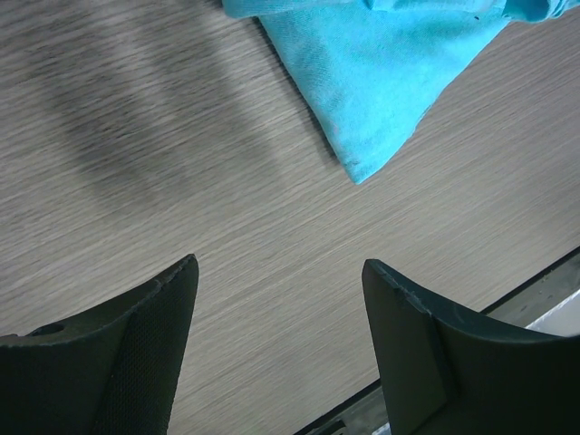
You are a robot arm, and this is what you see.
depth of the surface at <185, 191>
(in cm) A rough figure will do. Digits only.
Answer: 17
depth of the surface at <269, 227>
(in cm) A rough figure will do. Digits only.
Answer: 21
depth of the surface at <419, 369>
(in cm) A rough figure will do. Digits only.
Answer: 9
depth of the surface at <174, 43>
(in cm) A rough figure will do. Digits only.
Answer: 14
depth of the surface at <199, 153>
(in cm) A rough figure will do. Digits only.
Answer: 17
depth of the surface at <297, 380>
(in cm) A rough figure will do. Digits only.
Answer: 32
